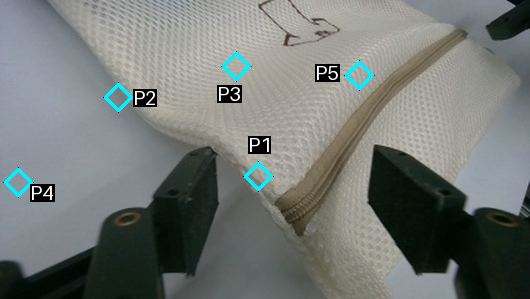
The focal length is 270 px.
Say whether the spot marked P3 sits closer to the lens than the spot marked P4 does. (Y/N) N.
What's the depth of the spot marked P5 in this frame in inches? 6
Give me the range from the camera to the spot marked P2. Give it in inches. 6
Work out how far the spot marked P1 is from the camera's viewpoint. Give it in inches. 4
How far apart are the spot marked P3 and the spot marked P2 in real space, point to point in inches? 3
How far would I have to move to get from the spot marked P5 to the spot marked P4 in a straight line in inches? 7
